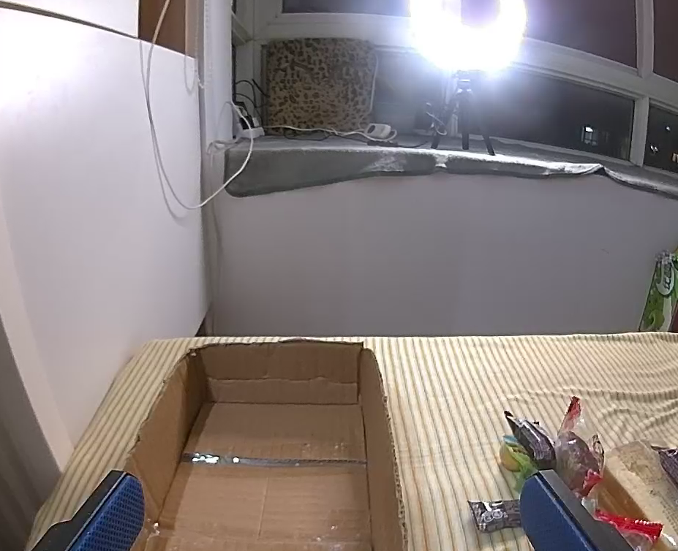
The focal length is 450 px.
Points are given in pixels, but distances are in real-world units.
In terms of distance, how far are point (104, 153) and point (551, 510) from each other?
0.50 metres

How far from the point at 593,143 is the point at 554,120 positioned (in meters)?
0.21

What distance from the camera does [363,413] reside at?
37.5cm

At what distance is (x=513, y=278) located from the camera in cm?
94.4

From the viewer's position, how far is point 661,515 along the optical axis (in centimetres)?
22.0

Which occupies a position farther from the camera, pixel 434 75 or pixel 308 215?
pixel 434 75

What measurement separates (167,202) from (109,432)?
0.39 metres

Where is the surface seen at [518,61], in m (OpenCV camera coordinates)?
(0.657, -0.820, 1.455)

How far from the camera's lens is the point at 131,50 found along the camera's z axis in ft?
1.53

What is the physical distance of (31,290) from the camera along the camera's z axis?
0.970ft

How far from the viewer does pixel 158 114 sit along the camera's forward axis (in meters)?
0.59

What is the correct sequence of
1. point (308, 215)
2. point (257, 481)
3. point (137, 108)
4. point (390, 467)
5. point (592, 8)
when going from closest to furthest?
1. point (390, 467)
2. point (257, 481)
3. point (137, 108)
4. point (308, 215)
5. point (592, 8)

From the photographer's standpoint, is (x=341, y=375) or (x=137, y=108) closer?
(x=341, y=375)

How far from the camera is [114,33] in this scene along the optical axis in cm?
41.5

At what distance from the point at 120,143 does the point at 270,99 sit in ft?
3.42

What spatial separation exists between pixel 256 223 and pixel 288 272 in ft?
0.40

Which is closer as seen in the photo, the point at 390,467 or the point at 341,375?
the point at 390,467

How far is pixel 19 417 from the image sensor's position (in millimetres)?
273

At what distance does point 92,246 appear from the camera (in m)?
0.41

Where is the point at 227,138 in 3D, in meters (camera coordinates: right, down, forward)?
(-0.263, -0.336, 1.031)

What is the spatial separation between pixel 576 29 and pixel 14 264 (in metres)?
1.92

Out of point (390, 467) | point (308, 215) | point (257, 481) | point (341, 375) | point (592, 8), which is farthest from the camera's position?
point (592, 8)

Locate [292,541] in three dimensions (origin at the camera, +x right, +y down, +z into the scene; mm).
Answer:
(-30, 171, 254)
